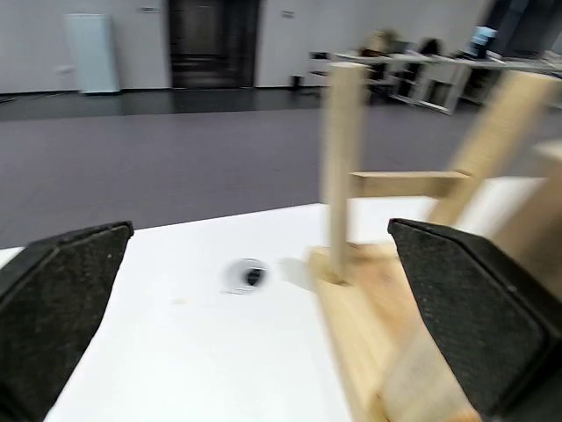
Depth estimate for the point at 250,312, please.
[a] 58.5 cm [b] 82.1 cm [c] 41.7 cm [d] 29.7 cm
[d] 29.7 cm
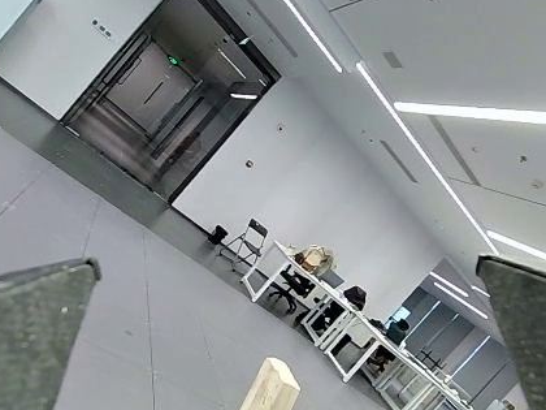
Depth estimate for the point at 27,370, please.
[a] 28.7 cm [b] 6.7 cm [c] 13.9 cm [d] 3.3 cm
[b] 6.7 cm
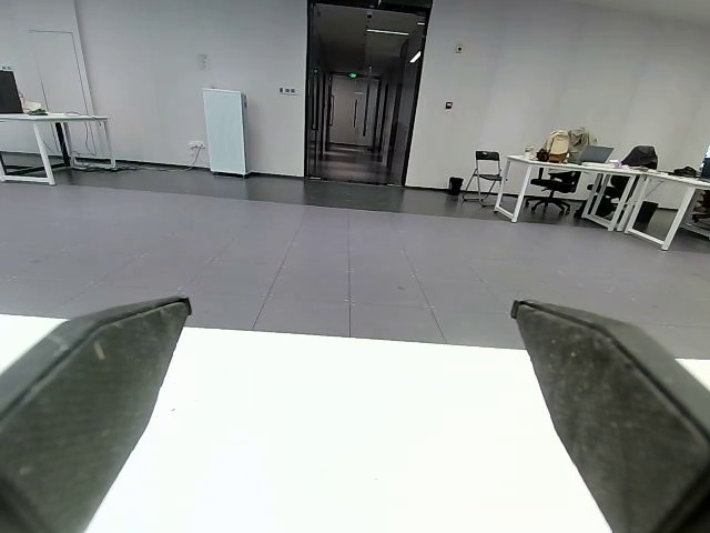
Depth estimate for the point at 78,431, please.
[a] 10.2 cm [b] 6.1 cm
[b] 6.1 cm
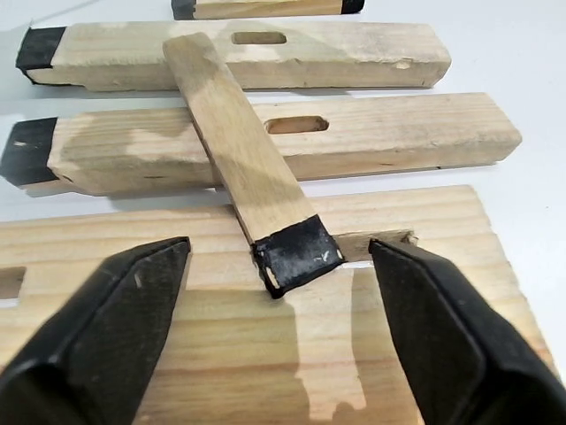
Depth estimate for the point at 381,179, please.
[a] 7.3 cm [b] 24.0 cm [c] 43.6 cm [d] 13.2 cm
[d] 13.2 cm
